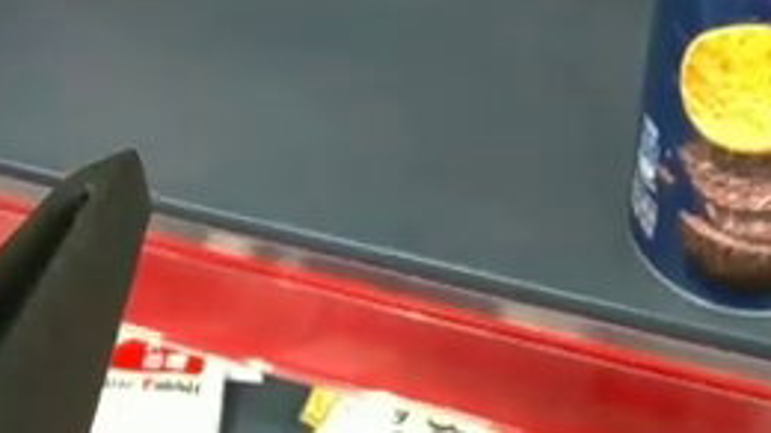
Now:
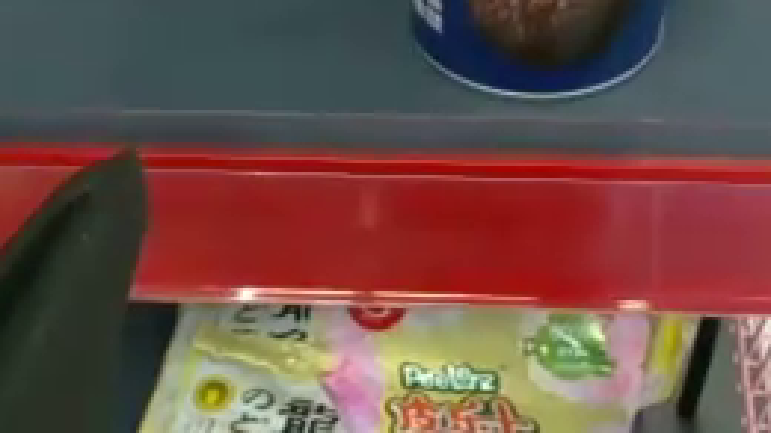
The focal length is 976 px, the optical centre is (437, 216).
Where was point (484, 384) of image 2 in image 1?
hidden
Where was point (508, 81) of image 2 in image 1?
[698, 291]
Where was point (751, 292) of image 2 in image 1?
out of view
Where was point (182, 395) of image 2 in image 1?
hidden
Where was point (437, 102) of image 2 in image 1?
[635, 298]
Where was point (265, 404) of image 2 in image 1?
hidden
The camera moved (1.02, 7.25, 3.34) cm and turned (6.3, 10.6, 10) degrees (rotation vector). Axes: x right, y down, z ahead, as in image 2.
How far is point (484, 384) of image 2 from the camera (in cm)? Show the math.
In image 1: hidden, so can't triangulate
Estimated depth ≈ 47.7 cm
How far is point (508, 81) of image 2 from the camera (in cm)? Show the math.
In image 1: (698, 291)
Lens distortion: small
Without the rotation = (698, 291) rotated by (-6.3, -10.6, -10) degrees = (532, 366)
Parallax in y = 366 - 81 = 285 px
Pixels from centre = 366 - 216 = 150 px
Depth = (focal length * move down - pixels from centre * move ahead) / parallax = (976 * 7.25 - 150 * 3.34) / 285 = (7076 - 501) / 285 = 6575 / 285 = 23.1 cm
